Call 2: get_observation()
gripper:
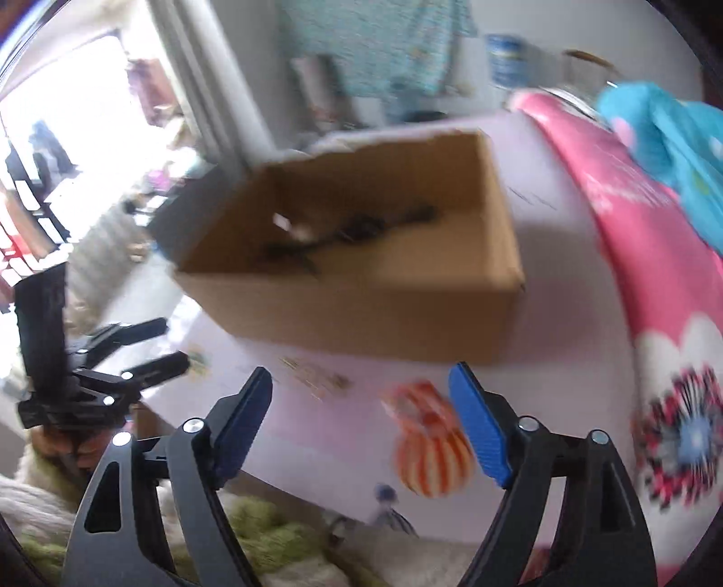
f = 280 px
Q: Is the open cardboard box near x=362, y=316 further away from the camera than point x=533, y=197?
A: nope
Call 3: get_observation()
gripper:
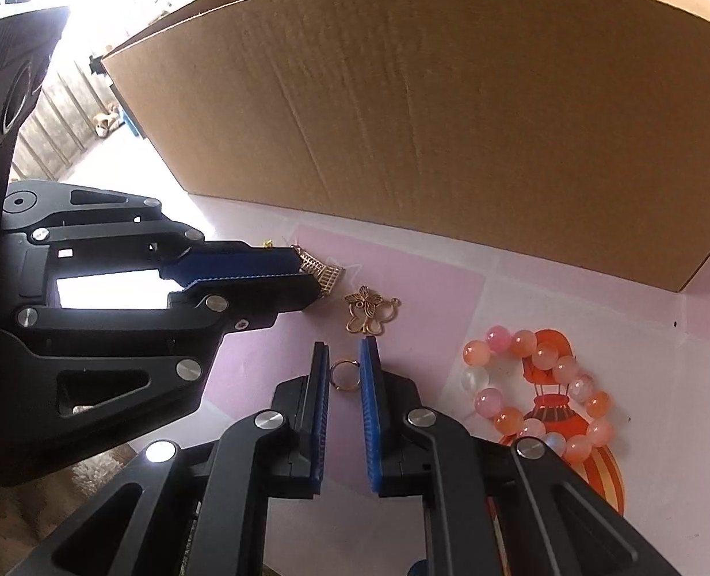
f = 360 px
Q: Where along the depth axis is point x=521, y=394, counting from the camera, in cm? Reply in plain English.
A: 12.6 cm or so.
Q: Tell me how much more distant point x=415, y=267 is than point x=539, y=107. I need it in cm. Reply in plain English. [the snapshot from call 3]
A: Roughly 8.1 cm.
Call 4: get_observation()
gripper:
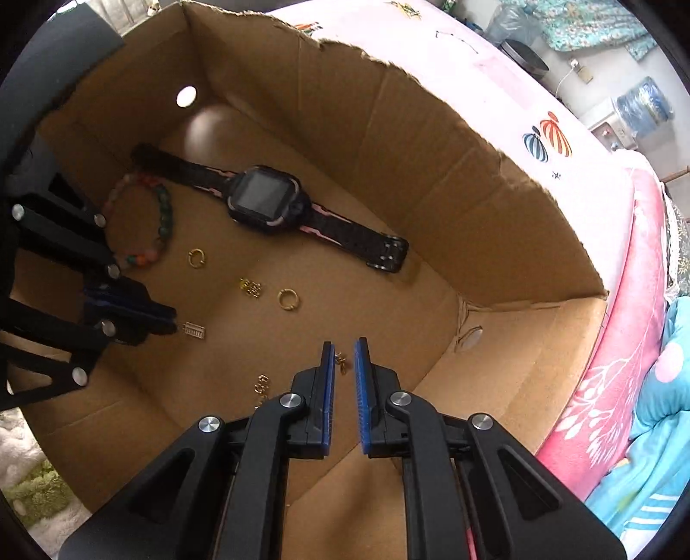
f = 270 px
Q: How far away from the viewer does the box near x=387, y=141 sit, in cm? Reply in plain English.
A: That's 10.3 cm.
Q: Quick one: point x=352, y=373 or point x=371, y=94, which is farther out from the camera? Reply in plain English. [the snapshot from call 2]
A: Point x=371, y=94, by depth.
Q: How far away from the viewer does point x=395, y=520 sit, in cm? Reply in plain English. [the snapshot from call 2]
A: Around 16.6 cm.
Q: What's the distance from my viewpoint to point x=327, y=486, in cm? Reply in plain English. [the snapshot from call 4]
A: 13.2 cm or so.
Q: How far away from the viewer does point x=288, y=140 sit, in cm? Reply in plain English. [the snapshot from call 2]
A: Roughly 161.0 cm.
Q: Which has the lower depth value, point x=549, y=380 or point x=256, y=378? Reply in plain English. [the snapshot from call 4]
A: Point x=549, y=380 sits closer.
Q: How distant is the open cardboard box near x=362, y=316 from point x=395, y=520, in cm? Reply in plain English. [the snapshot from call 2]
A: approx 16.8 cm
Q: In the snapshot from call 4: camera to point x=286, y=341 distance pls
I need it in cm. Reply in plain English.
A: Estimated at 15.7 cm.
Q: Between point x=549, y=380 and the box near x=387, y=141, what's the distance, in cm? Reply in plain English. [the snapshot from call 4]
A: Close to 11.8 cm.
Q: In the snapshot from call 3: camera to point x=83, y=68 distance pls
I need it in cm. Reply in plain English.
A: That's 133.8 cm.
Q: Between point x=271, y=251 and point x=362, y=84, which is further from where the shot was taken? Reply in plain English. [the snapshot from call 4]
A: My answer is point x=271, y=251.
